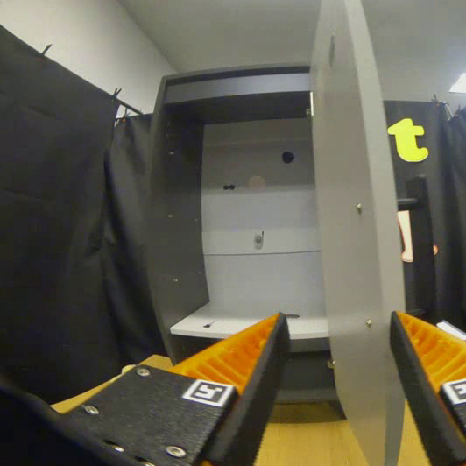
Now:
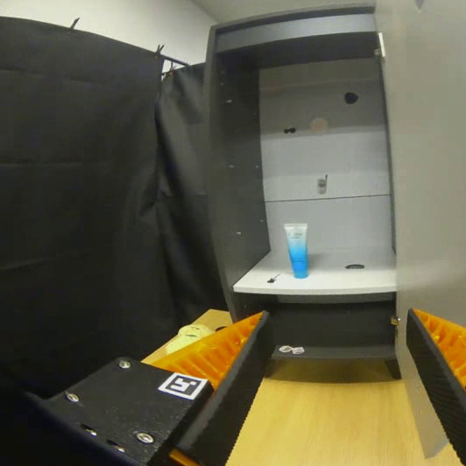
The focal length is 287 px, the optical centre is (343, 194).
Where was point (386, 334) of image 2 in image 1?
[325, 378]
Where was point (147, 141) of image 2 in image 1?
[96, 185]
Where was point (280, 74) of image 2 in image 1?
[224, 130]
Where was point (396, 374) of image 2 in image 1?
[341, 414]
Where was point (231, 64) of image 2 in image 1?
[178, 117]
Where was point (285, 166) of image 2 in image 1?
[224, 221]
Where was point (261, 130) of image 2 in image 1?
[202, 186]
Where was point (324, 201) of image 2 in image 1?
[260, 256]
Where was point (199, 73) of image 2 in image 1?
[147, 123]
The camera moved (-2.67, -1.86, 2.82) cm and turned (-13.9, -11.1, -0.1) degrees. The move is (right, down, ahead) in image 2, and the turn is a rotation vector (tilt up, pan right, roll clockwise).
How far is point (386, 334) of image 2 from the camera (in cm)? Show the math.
Same point in image 1: (325, 378)
Lens distortion: too large to triangulate
Depth by eye ≈ 59.3 cm
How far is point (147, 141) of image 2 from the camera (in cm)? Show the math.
Same point in image 1: (96, 185)
Lens distortion: too large to triangulate
Depth by eye ≈ 106.0 cm
